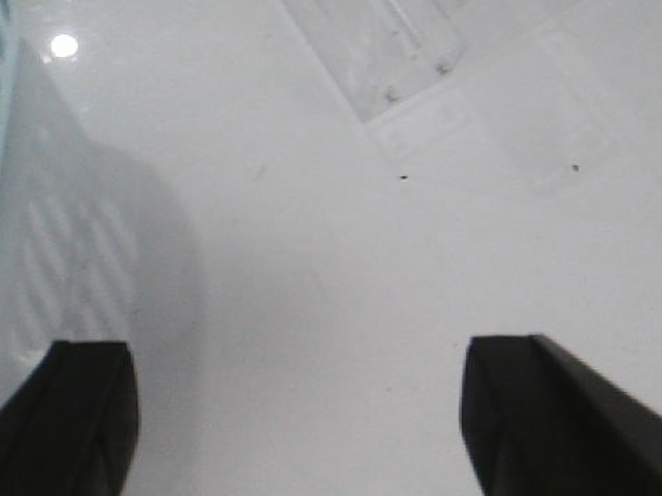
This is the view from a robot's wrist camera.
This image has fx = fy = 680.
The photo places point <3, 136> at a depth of 302 millimetres.
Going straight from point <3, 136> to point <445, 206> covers 211 millimetres.
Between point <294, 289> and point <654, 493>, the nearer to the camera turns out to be point <654, 493>.
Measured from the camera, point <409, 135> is 349 millimetres away.
